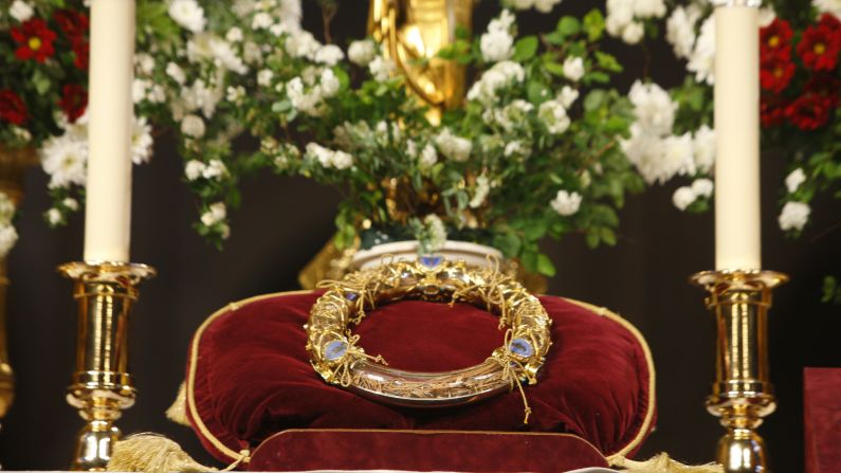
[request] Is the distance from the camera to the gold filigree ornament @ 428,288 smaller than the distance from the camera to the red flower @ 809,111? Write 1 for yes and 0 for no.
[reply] 1
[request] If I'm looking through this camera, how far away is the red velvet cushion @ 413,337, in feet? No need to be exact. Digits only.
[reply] 7
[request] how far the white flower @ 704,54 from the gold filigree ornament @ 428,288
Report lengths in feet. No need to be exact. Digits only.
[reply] 2
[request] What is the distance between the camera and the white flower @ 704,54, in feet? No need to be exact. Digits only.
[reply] 9
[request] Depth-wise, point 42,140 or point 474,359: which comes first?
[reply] point 474,359
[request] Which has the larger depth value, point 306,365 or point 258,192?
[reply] point 258,192
